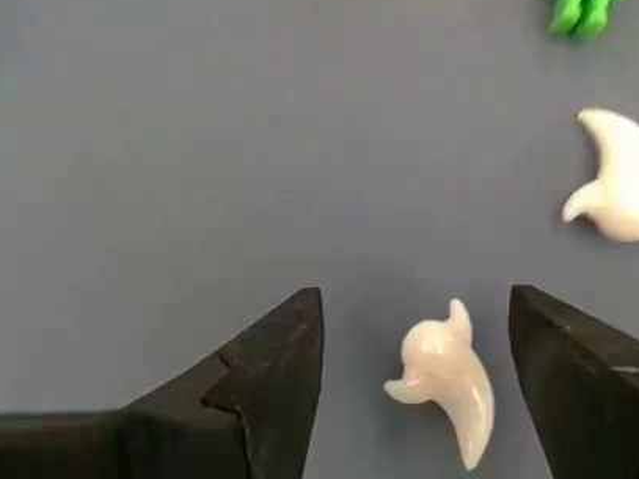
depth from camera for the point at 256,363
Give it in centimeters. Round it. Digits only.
7
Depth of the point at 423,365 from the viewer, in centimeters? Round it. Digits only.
11
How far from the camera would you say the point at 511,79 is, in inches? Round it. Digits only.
5
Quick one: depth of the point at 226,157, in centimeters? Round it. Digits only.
12
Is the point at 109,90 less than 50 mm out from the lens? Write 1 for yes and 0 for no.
0
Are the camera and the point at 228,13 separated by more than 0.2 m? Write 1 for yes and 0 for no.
0
